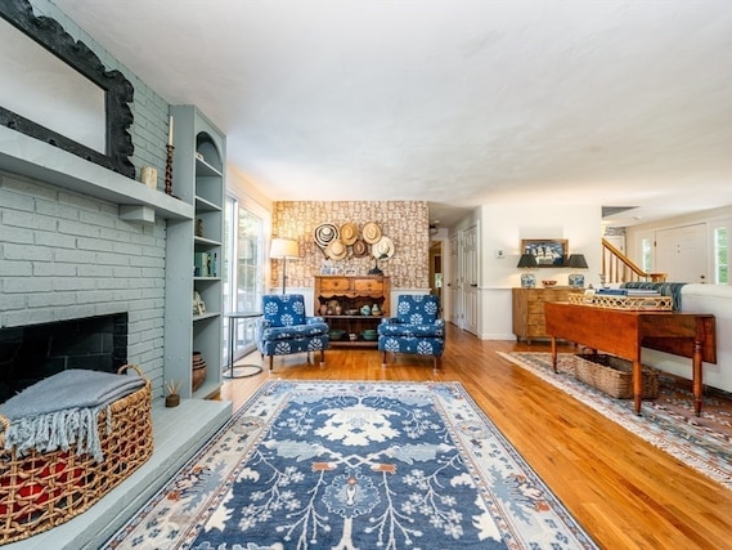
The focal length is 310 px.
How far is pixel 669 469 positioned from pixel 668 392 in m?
1.49

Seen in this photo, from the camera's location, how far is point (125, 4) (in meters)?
1.39

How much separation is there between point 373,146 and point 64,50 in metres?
2.05

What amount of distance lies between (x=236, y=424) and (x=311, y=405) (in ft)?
1.79

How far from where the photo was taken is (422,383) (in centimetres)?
287

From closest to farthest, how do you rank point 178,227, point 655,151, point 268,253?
point 178,227 < point 655,151 < point 268,253

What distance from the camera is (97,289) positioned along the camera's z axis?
167 centimetres

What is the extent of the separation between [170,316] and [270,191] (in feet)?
8.41

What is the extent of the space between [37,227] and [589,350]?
207 inches

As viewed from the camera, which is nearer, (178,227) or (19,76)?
(19,76)

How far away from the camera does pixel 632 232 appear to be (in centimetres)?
684

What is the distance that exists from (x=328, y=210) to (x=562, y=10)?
3.76 metres

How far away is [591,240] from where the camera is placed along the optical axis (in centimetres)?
502

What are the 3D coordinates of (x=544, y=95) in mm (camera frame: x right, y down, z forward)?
(1178, -1183, 2065)

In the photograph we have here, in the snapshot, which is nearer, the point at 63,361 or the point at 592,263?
the point at 63,361

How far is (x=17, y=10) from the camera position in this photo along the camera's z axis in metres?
1.21

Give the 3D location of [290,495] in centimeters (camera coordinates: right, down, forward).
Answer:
(-33, 96, 135)

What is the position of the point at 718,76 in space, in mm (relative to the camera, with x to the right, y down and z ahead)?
(2098, -1182, 1874)

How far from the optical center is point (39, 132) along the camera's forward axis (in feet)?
4.14

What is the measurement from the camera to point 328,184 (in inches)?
158

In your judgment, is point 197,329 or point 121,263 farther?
point 197,329

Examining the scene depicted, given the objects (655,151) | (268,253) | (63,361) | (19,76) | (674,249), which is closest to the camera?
(19,76)

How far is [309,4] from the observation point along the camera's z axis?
137 cm
